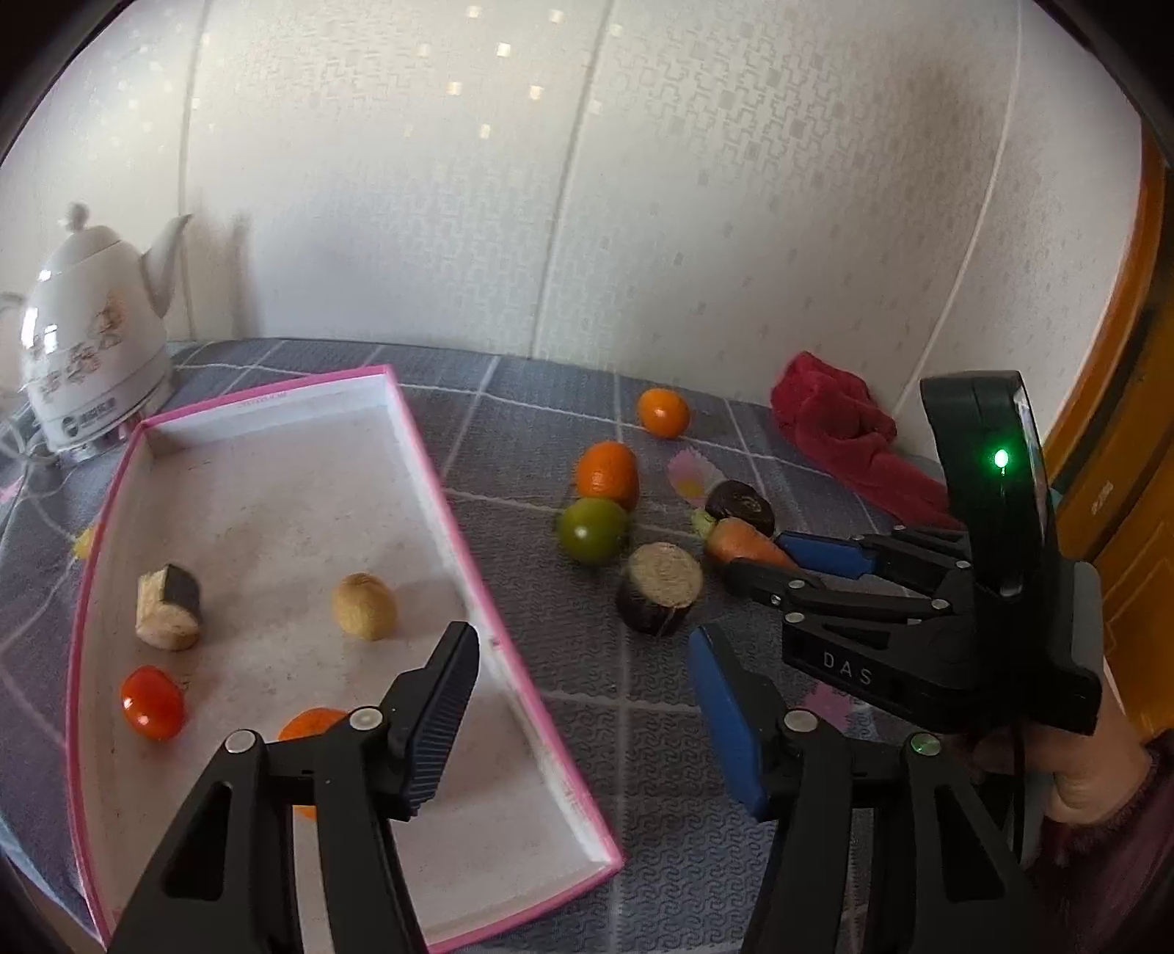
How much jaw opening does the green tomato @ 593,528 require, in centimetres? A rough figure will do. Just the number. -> 3
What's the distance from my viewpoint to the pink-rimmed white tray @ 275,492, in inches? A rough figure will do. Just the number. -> 8
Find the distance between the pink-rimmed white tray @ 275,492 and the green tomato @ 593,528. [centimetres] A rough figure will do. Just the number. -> 18
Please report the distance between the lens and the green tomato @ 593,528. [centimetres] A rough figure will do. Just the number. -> 21
